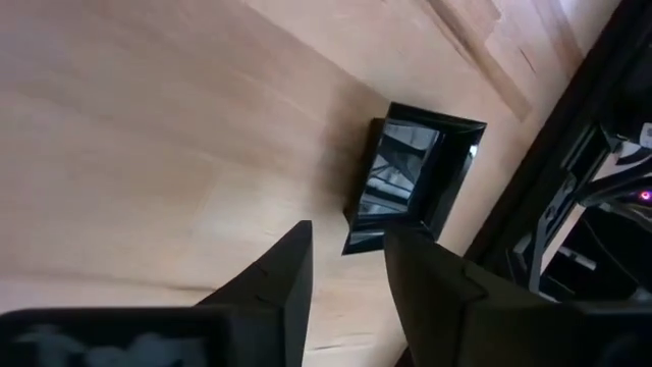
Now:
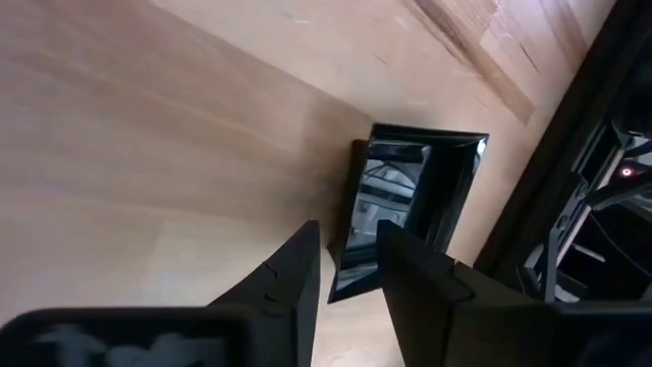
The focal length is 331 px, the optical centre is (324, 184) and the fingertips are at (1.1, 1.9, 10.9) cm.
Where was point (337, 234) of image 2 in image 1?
[352, 200]
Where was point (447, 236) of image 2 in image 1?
[443, 217]
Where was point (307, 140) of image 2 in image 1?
[334, 113]
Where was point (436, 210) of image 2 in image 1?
[436, 192]
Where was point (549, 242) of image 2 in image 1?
[537, 231]
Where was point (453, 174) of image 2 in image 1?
[454, 159]
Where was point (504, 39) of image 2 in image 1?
[506, 42]
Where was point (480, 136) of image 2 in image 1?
[479, 124]
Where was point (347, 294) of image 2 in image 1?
[360, 249]
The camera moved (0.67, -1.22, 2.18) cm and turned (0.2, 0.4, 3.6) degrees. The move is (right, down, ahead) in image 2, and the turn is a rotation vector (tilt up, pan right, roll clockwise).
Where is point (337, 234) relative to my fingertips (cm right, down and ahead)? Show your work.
In image 1: (352, 200)
Lens distortion: small
With the camera's turn undone = (352, 200) rotated by (-0.2, -0.4, -3.6) degrees = (351, 199)
Disparity in y = 199 - 234 = -35 px
Pixels from centre = 199 - 184 = 15 px
Depth = (focal length * move down - pixels from centre * move ahead) / disparity = (331 * (-1.22) - 15 * 2.18) / (-35) = (-403.82 - 32.7) / (-35) = -436.52 / (-35) = 12.5 cm
Right of the camera = (x - centre x) * depth / focal length = (337 - 324) * 12.5 / 331 = 0.5 cm
Down from the camera = (y - centre y) * depth / focal length = (234 - 184) * 12.5 / 331 = 1.9 cm
Offset = (right, down, depth) - fingertips = (0.5, 1.9, 12.5) - (1.1, 1.9, 10.9) = (-0.6, 0.0, 1.6) cm
Would the fingertips close on that exact spot? maybe
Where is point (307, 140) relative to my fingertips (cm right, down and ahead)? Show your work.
In image 1: (334, 113)
Lens distortion: small
With the camera's turn undone = (334, 113) rotated by (-0.2, -0.4, -3.6) degrees = (327, 114)
Disparity in y = 114 - 140 = -26 px
Pixels from centre = 114 - 184 = -70 px
Depth = (focal length * move down - pixels from centre * move ahead) / disparity = (331 * (-1.22) - (-70) * 2.18) / (-26) = (-403.82 - (-152.6)) / (-26) = -251.22 / (-26) = 9.7 cm
Right of the camera = (x - centre x) * depth / focal length = (307 - 324) * 9.7 / 331 = -0.5 cm
Down from the camera = (y - centre y) * depth / focal length = (140 - 184) * 9.7 / 331 = -1.3 cm
Offset = (right, down, depth) - fingertips = (-0.5, -1.3, 9.7) - (1.1, 1.9, 10.9) = (-1.6, -3.2, -1.2) cm
Would the fingertips close on that exact spot? no
